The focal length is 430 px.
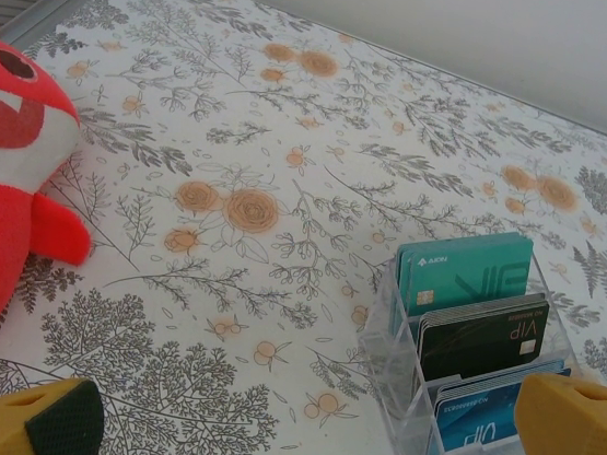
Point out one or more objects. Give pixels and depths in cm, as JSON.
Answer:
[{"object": "blue card", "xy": [483, 418], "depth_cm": 22.6}, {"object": "black card", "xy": [483, 341], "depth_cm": 23.8}, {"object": "teal card", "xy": [467, 270], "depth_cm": 24.9}]

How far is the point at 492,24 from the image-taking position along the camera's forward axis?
0.496m

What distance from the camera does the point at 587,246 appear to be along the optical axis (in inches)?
14.86

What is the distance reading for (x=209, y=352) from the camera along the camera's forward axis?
0.824 feet

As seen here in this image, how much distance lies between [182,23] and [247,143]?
0.554 ft

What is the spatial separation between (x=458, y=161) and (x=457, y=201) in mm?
51

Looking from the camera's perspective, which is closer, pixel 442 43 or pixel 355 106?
pixel 355 106

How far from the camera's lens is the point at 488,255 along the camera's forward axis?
25.3cm

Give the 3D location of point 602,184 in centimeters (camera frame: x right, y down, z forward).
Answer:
(30.1, -4.4, 43.5)

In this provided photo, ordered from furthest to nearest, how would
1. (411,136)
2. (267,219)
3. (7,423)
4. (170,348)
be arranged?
(411,136)
(267,219)
(170,348)
(7,423)

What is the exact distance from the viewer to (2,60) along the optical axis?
0.766 ft

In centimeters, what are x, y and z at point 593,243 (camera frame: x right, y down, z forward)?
(25.8, 1.4, 38.2)

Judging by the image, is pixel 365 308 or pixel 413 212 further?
pixel 413 212

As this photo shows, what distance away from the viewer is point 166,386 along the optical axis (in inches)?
9.25

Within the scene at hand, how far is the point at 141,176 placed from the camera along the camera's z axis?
1.022 feet

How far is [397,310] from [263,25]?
0.353 m

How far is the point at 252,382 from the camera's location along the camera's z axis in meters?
0.247
